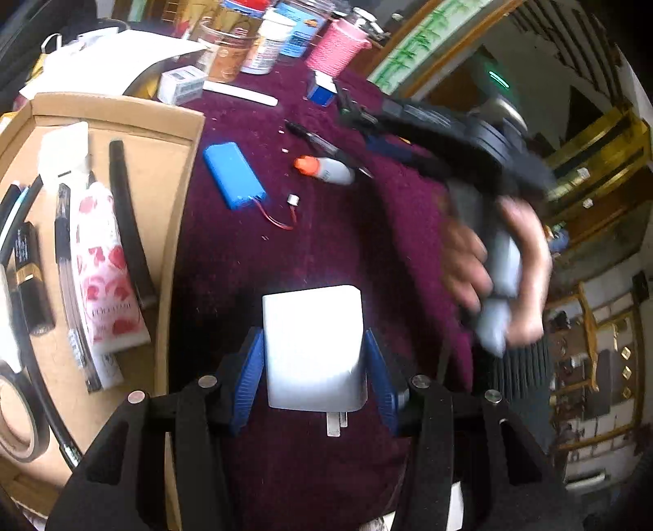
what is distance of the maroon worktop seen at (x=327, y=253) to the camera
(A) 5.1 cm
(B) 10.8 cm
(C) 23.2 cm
C
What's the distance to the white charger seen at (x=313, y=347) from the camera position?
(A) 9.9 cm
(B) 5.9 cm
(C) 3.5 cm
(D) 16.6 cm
A
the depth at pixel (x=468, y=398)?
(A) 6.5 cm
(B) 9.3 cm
A
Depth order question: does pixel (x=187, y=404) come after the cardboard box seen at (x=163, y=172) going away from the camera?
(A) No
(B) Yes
A
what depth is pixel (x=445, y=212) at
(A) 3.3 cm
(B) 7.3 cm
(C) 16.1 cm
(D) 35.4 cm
C
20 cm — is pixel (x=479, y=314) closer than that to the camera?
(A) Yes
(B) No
A
